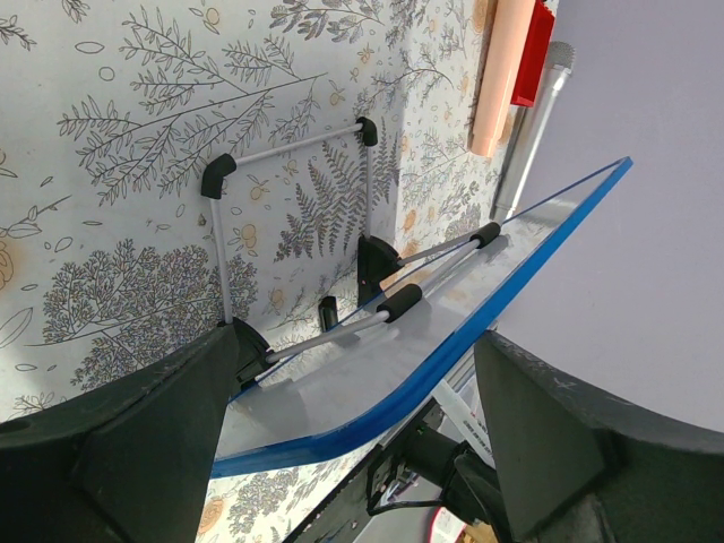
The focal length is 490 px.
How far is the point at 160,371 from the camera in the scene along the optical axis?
103 mm

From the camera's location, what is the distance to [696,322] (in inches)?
27.51

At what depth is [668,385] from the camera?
2.463 feet

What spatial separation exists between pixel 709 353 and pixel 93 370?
0.793m

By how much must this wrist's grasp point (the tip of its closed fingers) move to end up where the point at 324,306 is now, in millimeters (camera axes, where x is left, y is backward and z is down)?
(27, -240, 7)

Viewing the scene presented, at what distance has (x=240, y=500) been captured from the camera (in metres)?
0.379

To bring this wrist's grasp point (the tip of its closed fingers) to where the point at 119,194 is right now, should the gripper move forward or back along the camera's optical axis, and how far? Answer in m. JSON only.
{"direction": "forward", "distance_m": 0.073}

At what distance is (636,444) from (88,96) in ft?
0.728

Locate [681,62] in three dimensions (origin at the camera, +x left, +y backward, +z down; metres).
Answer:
(-0.401, -0.609, -0.262)

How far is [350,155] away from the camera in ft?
1.183

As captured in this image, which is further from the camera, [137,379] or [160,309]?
[160,309]

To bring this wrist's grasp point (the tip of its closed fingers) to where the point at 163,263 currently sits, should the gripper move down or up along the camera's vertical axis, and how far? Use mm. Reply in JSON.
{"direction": "up", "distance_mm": 25}

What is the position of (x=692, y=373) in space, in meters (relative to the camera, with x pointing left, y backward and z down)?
(-0.497, -0.725, 0.154)

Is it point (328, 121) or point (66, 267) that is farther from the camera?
point (328, 121)

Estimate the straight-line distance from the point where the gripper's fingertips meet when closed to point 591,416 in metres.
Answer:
0.081

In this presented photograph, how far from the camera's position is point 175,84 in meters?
0.229

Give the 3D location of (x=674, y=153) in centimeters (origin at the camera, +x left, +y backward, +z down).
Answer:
(-41.6, -64.5, -15.7)

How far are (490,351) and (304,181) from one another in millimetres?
226

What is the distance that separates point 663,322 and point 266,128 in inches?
27.18

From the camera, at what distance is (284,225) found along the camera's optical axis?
1.061 feet

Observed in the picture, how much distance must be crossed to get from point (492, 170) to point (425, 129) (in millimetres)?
206

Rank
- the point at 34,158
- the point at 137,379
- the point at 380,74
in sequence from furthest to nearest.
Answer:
the point at 380,74
the point at 34,158
the point at 137,379

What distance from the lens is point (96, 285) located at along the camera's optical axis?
0.742 ft

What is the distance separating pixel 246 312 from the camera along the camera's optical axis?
31.8cm

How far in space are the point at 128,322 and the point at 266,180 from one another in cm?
11.4

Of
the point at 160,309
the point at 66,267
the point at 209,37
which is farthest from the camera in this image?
the point at 160,309

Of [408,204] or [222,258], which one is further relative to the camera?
[408,204]
